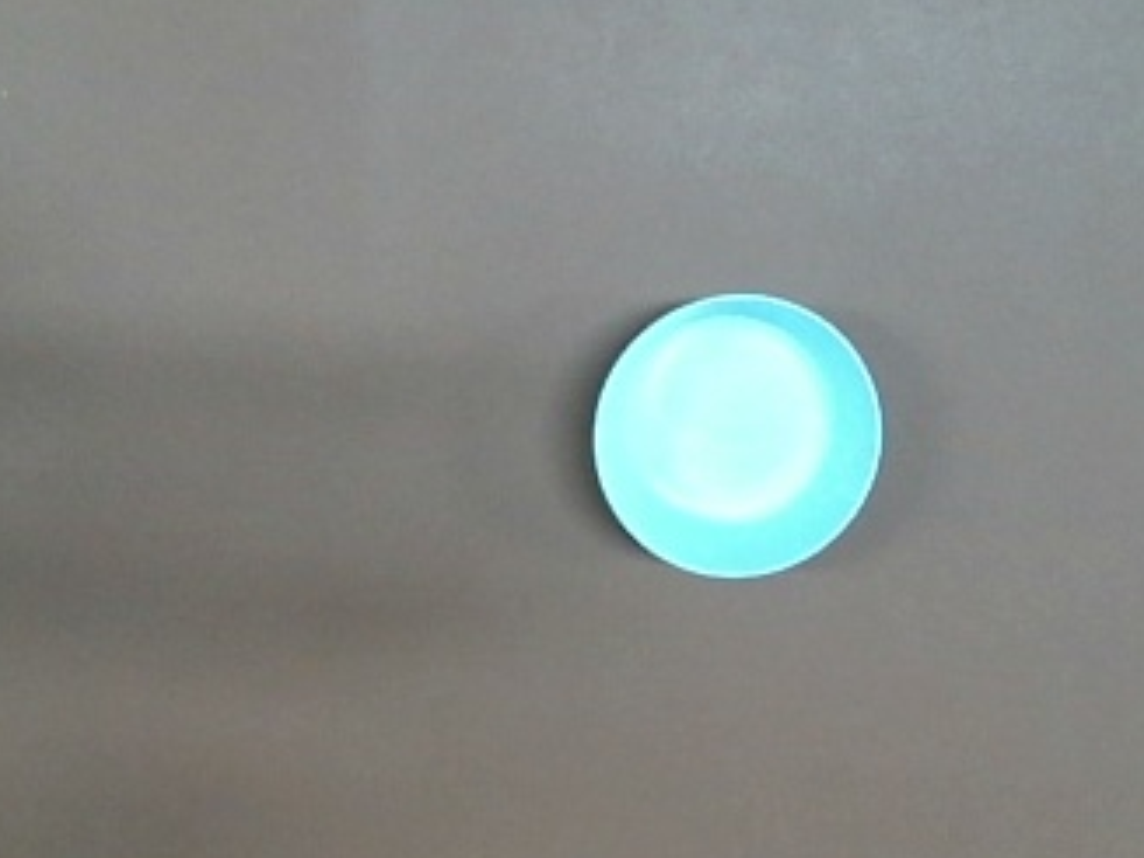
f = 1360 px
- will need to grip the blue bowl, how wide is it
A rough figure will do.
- approximately 5 inches
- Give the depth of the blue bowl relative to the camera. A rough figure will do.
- approximately 24 inches
